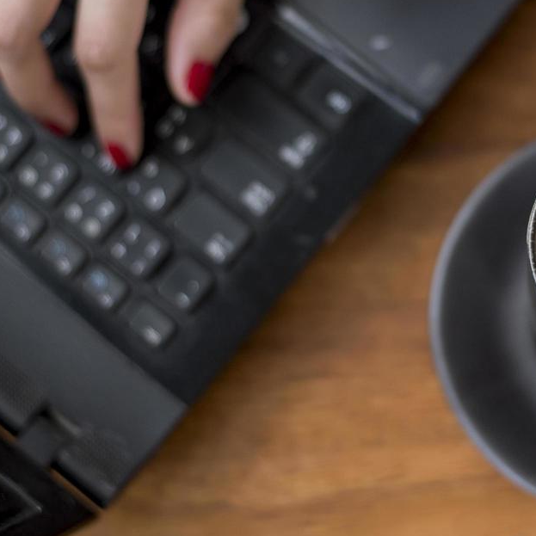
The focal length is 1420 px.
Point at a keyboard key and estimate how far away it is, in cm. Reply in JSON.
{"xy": [273, 123], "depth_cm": 48.3}
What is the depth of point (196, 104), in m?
0.48
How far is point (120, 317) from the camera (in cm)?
46.7
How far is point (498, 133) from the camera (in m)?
0.51
